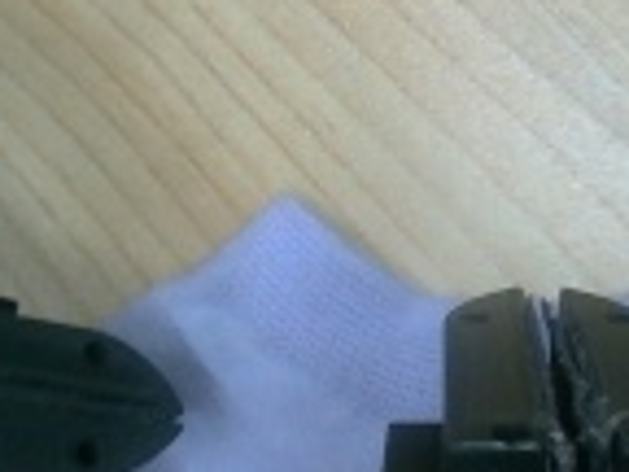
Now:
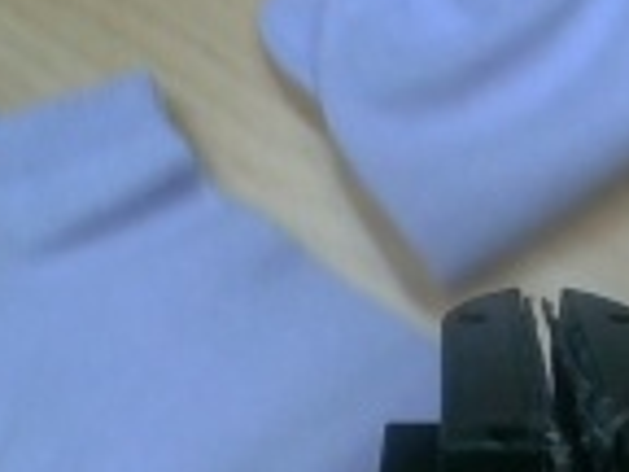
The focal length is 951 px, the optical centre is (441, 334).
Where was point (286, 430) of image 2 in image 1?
out of view
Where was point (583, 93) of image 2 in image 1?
out of view
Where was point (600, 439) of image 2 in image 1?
on the gripper
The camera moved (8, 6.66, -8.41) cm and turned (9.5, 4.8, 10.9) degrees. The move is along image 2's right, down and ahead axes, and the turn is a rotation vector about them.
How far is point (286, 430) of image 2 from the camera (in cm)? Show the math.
In image 1: out of view, so can't triangulate
Estimated depth: about 17.1 cm
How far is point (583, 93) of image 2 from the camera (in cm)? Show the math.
In image 1: out of view, so can't triangulate
Estimated depth: about 18.9 cm
